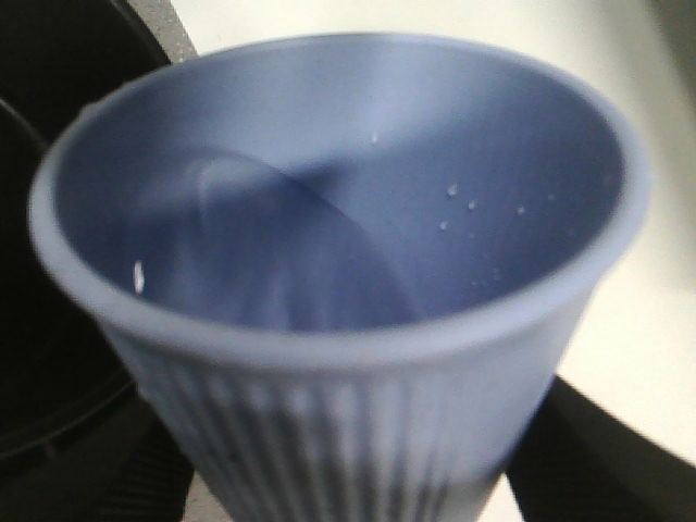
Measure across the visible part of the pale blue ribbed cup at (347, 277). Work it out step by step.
Actual size ~ 5.9 cm
Edge pixels: (53, 277), (598, 277)
Size in pixels = 598 - 53 = 545 px
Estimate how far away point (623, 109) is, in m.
0.310
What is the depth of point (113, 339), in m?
0.061
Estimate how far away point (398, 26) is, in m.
0.354
